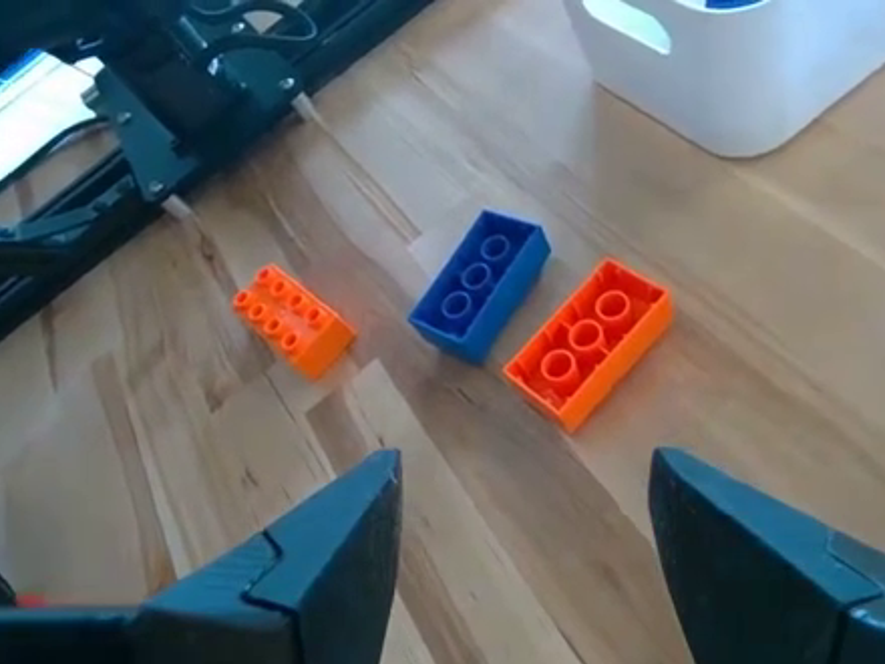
Looking at a see-through print of this image from behind, is the blue block at <479, 286> to the left or right of the smaller orange block at <294, 320>? Left
If the image were rotated by four quarter turns, would the smaller orange block at <294, 320> sit on the left or right? Left
